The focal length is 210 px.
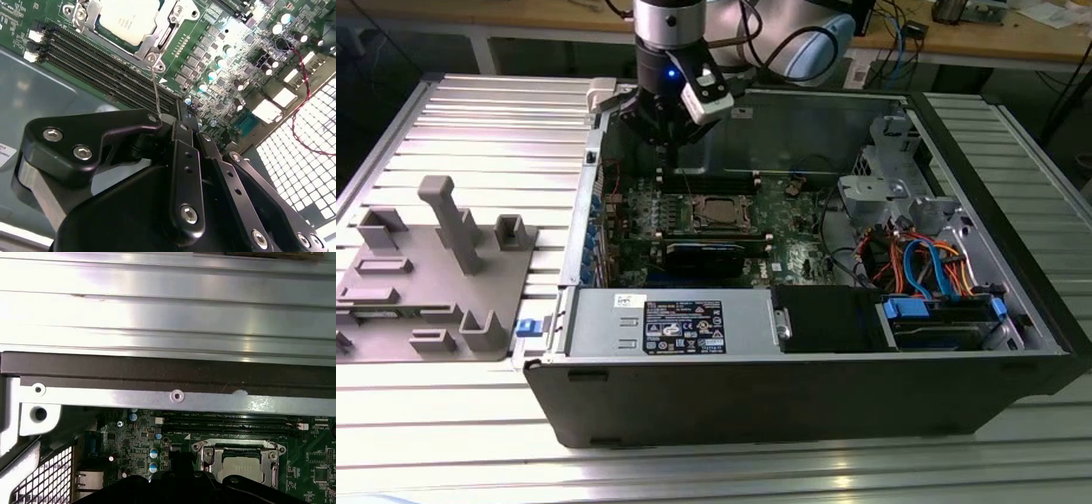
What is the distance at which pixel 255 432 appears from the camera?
22.3 cm

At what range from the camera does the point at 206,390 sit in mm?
75

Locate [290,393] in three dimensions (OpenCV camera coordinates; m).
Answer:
(0.045, 0.005, 0.076)

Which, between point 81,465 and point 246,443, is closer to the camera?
point 81,465

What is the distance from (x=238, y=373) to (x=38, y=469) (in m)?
0.139

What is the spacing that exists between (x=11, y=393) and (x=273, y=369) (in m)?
0.096

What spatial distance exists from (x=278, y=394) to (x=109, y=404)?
6.2 centimetres

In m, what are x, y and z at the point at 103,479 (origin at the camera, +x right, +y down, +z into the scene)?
(-0.061, 0.092, 0.193)

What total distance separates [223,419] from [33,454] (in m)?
0.177

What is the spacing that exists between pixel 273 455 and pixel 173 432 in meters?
0.108

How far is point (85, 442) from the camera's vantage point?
20.8cm

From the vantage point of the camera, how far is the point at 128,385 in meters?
0.075

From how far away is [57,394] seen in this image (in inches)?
2.94

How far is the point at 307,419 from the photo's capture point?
227 millimetres

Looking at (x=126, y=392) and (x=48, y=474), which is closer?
(x=126, y=392)

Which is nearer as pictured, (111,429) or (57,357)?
(57,357)

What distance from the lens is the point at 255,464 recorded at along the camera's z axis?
215 mm

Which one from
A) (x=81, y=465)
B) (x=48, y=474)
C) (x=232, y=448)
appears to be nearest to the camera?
(x=48, y=474)

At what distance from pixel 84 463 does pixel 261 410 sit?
0.612ft

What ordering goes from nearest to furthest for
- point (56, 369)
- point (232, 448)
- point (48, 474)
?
point (56, 369) → point (48, 474) → point (232, 448)

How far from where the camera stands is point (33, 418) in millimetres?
77

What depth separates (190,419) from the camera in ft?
0.726

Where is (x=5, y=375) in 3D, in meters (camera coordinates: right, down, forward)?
(-0.060, -0.002, 0.076)
